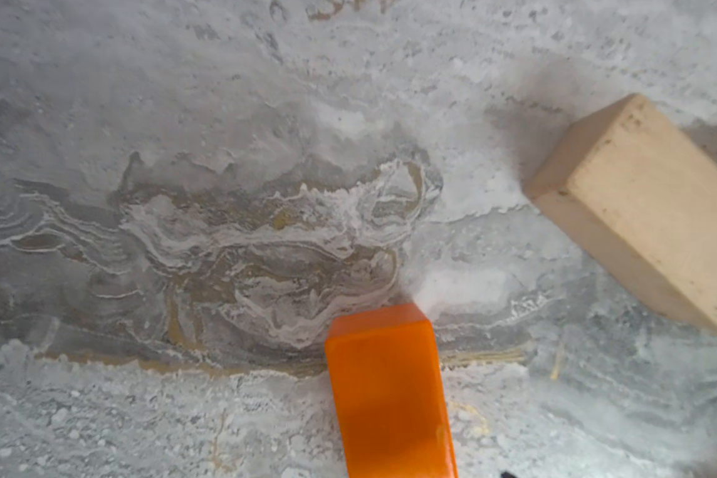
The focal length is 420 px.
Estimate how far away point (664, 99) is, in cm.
13.3
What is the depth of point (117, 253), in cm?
13.5
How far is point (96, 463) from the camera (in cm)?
14.0
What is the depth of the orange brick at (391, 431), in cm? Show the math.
Actual size ≈ 2.8 cm
Endpoints: (342, 441), (447, 421)
Size in the image = sqrt((447 - 342)^2 + (441 - 421)^2) = 107 px
Depth = focal length * actual size / size in the image = 420 * 2.8 / 107 = 11.0 cm
